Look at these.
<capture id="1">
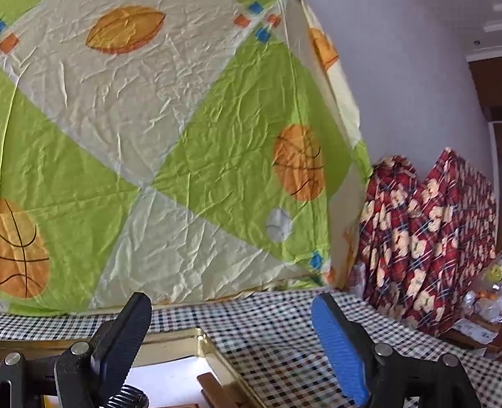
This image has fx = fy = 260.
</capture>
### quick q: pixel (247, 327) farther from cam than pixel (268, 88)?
No

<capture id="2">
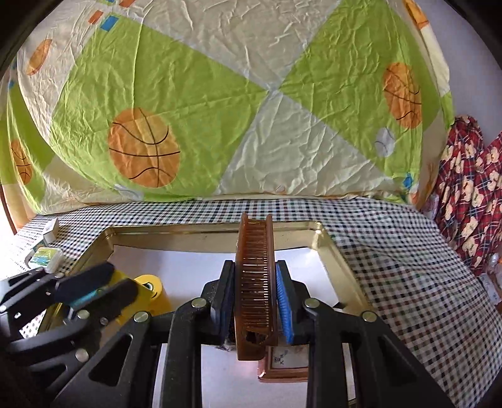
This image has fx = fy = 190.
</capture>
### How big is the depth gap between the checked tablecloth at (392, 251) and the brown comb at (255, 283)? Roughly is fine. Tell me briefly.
By about 133 mm.

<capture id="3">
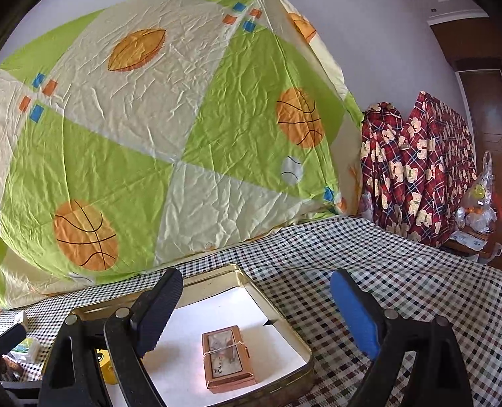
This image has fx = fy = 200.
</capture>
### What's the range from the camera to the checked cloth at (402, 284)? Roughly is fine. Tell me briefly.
It's roughly 199 mm from the lens.

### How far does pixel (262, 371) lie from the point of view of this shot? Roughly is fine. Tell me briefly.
Close to 136 mm.

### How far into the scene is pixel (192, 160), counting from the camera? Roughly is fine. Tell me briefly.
I'd say 384 mm.

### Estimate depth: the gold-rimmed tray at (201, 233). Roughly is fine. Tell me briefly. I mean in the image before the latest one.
226 mm from the camera.

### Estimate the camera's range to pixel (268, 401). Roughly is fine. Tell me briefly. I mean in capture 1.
About 199 mm from the camera.

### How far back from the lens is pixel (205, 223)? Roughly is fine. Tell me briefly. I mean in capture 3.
Looks like 408 mm.

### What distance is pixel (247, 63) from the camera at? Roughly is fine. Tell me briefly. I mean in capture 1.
The depth is 461 mm.

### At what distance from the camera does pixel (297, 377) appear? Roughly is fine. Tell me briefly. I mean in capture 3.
Looks like 99 mm.

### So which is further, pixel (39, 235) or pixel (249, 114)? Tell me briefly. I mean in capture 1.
It's pixel (249, 114).

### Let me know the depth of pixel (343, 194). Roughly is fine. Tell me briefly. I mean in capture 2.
The depth is 373 mm.

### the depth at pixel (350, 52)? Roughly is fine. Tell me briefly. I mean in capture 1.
Around 624 mm.

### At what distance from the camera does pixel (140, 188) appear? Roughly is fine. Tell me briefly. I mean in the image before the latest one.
Maybe 339 mm.

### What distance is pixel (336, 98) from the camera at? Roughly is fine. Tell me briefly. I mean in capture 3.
About 530 mm from the camera.

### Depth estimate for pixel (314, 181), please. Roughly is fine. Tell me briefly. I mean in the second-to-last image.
The camera is 353 mm from pixel (314, 181).

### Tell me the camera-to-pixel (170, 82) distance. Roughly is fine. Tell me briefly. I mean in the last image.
That's 347 mm.

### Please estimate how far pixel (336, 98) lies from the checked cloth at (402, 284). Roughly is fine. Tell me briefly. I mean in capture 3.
I get 547 mm.

